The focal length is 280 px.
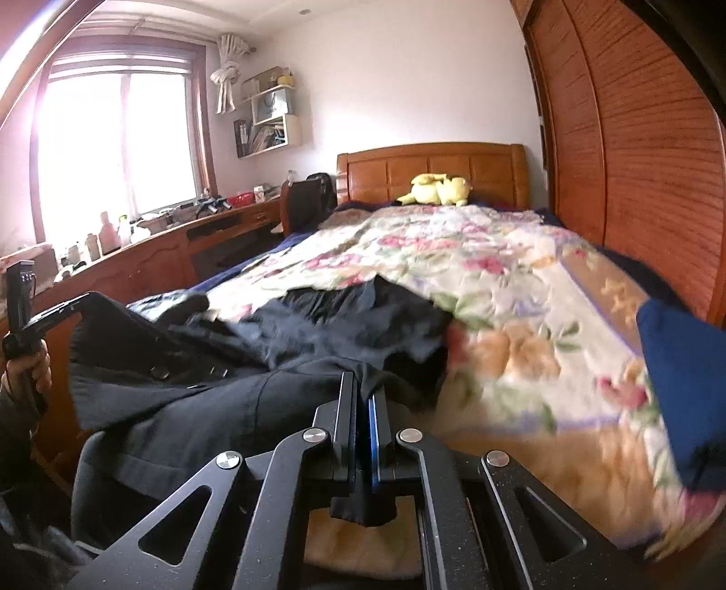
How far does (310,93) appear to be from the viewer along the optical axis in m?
1.76

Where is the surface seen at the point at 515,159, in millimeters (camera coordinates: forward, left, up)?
(1524, -1080, 1032)

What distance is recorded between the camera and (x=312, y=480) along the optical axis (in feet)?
0.21

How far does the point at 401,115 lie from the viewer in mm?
1684

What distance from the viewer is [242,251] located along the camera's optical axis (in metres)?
1.73

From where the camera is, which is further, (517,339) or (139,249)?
(139,249)

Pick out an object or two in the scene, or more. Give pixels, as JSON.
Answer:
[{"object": "hem", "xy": [204, 409]}]

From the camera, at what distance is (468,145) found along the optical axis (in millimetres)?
1596

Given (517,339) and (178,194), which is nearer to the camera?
(517,339)

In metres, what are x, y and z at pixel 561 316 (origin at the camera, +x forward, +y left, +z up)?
(0.477, -0.425, -0.017)

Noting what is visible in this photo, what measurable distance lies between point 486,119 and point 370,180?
991 millimetres

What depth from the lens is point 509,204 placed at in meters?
1.62

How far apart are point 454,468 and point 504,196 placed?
199.3cm

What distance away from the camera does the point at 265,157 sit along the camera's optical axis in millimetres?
2121

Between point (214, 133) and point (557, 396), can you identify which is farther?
point (214, 133)

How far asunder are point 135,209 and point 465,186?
7.119ft

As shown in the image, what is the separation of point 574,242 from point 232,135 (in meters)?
2.44

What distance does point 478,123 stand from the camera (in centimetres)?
154.1
